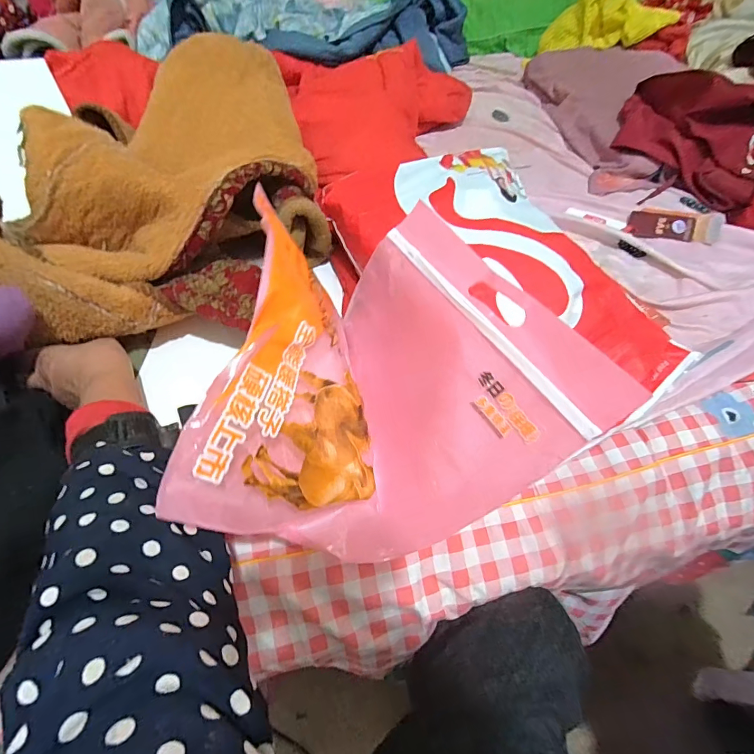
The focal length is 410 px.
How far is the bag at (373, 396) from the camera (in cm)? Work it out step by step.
Edges: (259, 280), (646, 402)
Real span ≈ 35.2 cm
Span in the image = sqrt((646 - 259)^2 + (402 - 280)^2) = 406 px
Depth = focal length * real span / span in the image = 410 * 35.2 / 406 = 35.5 cm
